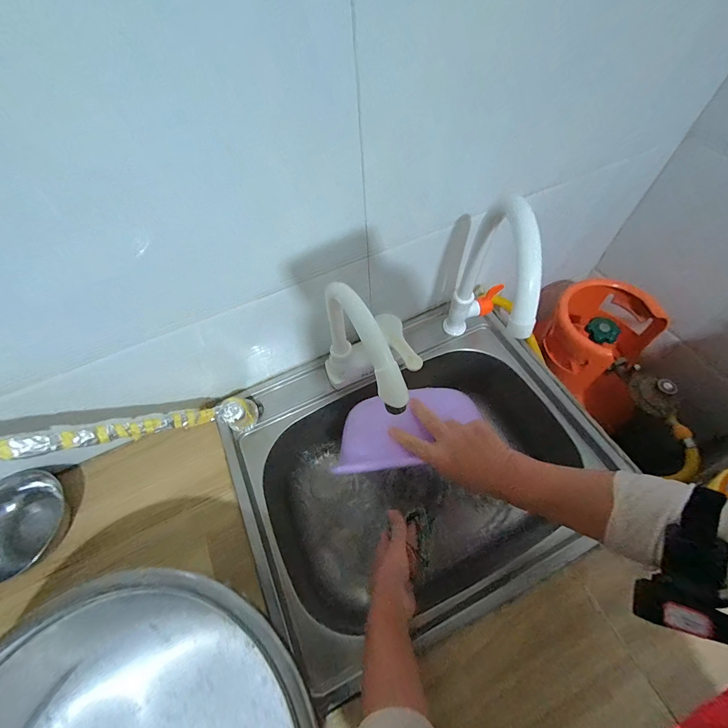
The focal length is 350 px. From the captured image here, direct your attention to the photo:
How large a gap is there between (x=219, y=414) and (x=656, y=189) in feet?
2.897

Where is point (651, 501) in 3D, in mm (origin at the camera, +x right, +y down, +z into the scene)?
(242, 116, 297)

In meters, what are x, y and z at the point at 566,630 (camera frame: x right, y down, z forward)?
(0.238, 0.313, 0.412)

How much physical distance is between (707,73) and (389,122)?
1.683ft

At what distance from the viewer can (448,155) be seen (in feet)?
2.598

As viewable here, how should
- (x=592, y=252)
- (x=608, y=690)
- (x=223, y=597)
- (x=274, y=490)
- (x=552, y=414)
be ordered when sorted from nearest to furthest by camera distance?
1. (x=223, y=597)
2. (x=608, y=690)
3. (x=552, y=414)
4. (x=274, y=490)
5. (x=592, y=252)

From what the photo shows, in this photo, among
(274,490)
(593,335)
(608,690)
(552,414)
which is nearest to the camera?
(608,690)

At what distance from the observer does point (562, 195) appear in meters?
0.743

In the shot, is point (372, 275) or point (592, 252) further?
point (592, 252)

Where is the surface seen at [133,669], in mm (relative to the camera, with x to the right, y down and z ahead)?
(-258, 342, 393)

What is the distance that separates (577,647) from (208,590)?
0.419m

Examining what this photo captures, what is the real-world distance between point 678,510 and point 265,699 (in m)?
0.442

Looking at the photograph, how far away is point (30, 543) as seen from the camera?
0.510m

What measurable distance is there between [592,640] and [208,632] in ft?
1.459

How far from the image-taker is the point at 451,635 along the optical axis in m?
0.416

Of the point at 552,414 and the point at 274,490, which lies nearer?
the point at 552,414

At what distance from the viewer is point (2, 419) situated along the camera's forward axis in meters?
0.430

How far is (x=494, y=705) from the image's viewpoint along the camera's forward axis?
38.3 cm

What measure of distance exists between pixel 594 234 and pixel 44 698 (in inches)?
44.14

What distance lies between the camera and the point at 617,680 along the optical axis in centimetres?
38.8

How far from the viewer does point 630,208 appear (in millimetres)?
690

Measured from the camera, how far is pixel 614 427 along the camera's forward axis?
67.6 centimetres

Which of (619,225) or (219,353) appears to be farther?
(619,225)
